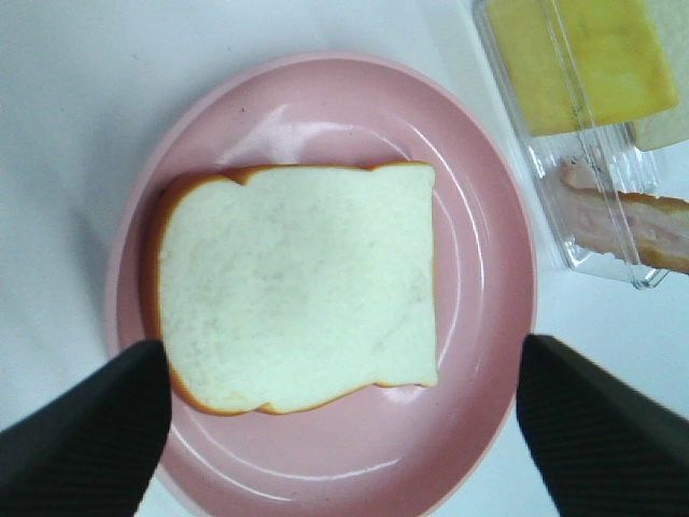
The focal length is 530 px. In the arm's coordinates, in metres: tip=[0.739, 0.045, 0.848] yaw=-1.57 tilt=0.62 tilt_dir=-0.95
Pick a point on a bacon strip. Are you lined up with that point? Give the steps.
Bacon strip: at (657, 220)
Going straight down, the gripper lands at: (215, 314)
Offset right in the picture ≈ 0.217 m
Offset up in the picture ≈ 0.040 m
Picture right, in the arm's axes = (cos(yaw), sin(yaw)) = (cos(-1.57), sin(-1.57)) = (0.001, -1.000)
Picture up, in the arm's axes = (-sin(yaw), cos(yaw)) = (1.000, 0.001)
Move = offset right × picture right + offset up × picture up = 0.217 × (0.001, -1.000) + 0.040 × (1.000, 0.001) = (0.040, -0.217) m
New position = tip + move = (0.739, 0.045) + (0.040, -0.217) = (0.779, -0.172) m
Length of the move = √(0.040² + (-0.217)²) = 0.221 m
Lined up (within 0.02 m)? 0.221 ≥ 0.02, so no
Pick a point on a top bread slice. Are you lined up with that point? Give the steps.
Top bread slice: at (287, 279)
Going straight down, the gripper lands at: (215, 314)
Offset right in the picture ≈ 0.029 m
Offset up in the picture ≈ 0.012 m
Picture right, in the arm's axes = (cos(yaw), sin(yaw)) = (cos(-1.57), sin(-1.57)) = (0.001, -1.000)
Picture up, in the arm's axes = (-sin(yaw), cos(yaw)) = (1.000, 0.001)
Move = offset right × picture right + offset up × picture up = 0.029 × (0.001, -1.000) + 0.012 × (1.000, 0.001) = (0.012, -0.029) m
New position = tip + move = (0.739, 0.045) + (0.012, -0.029) = (0.751, 0.016) m
Length of the move = √(0.012² + (-0.029)²) = 0.031 m
Lined up (within 0.02 m)? 0.031 ≥ 0.02, so no
